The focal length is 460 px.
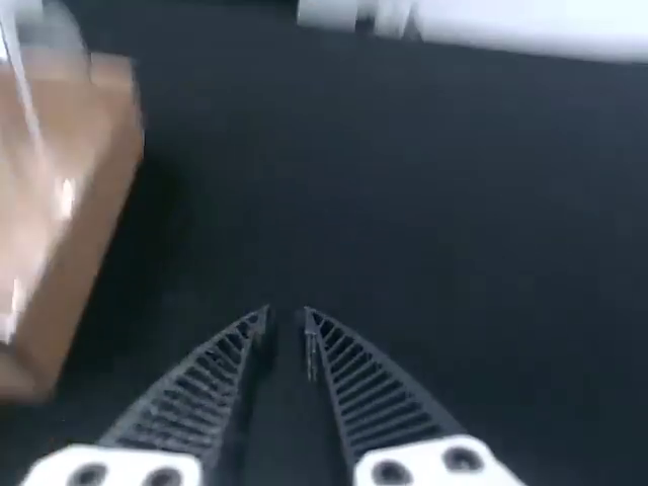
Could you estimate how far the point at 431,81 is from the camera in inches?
12.21

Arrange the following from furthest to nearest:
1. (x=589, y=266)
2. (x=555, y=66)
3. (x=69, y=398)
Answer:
1. (x=555, y=66)
2. (x=589, y=266)
3. (x=69, y=398)

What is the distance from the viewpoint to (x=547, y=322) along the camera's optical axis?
0.715 feet

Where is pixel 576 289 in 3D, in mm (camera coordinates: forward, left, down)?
(230, -129, 25)

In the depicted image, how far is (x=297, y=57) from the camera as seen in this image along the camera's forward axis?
0.306 meters

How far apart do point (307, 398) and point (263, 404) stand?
1.8 cm

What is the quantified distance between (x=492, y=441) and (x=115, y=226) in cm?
19.0

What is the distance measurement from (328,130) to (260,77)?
59mm

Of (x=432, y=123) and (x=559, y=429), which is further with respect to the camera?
(x=432, y=123)

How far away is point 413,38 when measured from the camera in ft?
1.108

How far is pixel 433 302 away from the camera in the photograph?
0.216m

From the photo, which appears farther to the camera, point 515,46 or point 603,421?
point 515,46

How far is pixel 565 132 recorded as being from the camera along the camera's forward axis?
0.298m

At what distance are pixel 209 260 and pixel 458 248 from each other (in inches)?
4.89

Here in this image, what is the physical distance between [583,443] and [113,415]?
188 millimetres

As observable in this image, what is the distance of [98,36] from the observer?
0.293 meters

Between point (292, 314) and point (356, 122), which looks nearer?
point (292, 314)

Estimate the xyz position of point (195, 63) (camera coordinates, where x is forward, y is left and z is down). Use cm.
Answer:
(28.9, 7.6, -11.0)

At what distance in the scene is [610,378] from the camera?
0.676 ft

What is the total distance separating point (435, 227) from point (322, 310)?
0.079 meters

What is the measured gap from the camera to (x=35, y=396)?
0.568ft

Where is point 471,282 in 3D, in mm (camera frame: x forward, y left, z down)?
(225, -75, 21)

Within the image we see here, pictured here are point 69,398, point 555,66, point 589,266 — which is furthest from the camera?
point 555,66
